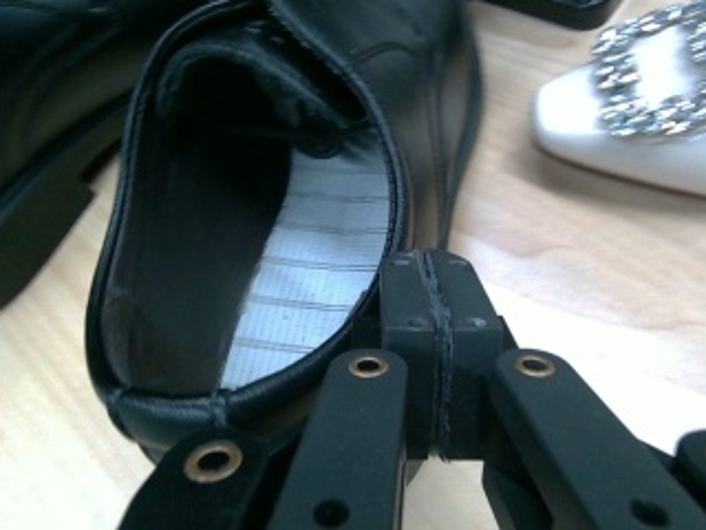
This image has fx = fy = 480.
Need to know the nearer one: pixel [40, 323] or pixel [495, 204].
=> pixel [495, 204]
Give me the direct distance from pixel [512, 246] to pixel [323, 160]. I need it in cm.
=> 9.2
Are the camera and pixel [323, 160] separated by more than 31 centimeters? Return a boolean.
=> False
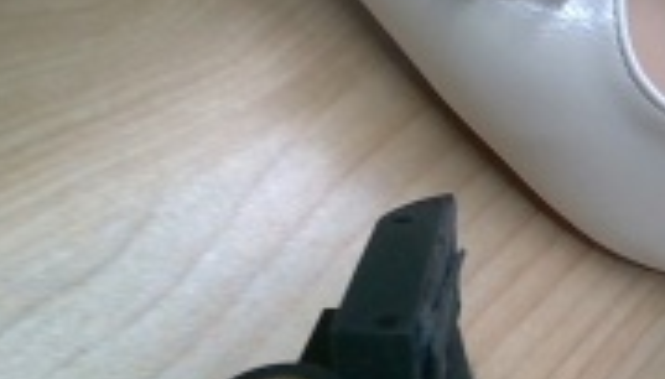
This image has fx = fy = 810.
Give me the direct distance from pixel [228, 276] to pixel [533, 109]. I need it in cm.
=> 5.8
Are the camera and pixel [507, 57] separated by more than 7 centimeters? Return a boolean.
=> True
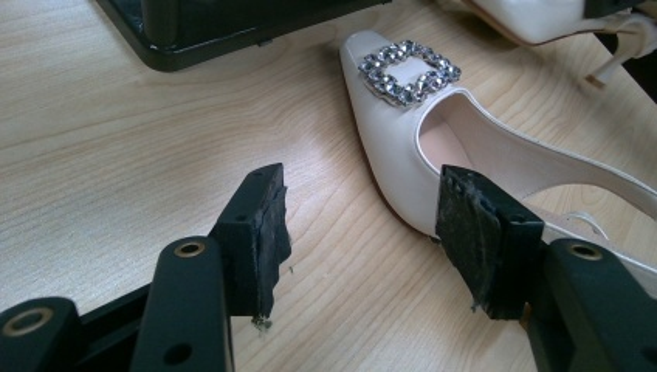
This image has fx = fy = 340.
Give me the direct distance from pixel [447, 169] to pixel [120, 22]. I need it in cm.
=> 17.3
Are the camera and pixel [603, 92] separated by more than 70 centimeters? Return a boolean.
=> False
